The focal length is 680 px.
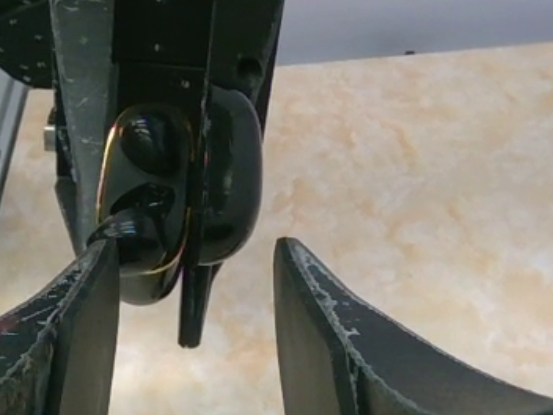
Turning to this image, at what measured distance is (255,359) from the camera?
1.597ft

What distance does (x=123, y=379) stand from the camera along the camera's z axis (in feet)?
1.554

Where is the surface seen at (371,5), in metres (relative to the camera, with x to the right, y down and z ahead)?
(0.110, -0.236, 0.789)

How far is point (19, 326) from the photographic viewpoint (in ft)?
0.306

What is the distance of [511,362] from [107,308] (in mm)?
418

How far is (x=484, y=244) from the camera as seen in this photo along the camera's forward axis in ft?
1.845

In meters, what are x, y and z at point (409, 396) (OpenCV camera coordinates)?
(0.013, 0.019, 0.071)

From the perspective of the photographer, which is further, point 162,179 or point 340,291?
point 162,179

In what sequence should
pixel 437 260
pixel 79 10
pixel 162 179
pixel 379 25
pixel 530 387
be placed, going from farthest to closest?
1. pixel 379 25
2. pixel 437 260
3. pixel 530 387
4. pixel 79 10
5. pixel 162 179

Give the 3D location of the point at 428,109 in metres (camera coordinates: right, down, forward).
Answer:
(0.150, -0.099, 0.691)

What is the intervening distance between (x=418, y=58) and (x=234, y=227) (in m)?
0.640

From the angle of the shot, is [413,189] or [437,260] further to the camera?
[413,189]

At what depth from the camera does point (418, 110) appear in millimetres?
689

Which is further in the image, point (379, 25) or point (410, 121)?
point (379, 25)

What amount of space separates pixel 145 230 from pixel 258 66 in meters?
0.073

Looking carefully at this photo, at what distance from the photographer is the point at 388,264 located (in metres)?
0.548

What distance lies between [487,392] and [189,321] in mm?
124

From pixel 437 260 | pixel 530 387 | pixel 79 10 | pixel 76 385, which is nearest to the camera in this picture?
pixel 76 385

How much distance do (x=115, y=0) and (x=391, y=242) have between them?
1.323 feet

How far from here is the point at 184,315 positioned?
0.620 feet

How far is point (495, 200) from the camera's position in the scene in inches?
23.59

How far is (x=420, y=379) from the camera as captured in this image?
79 mm

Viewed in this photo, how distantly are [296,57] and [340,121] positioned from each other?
18.3cm
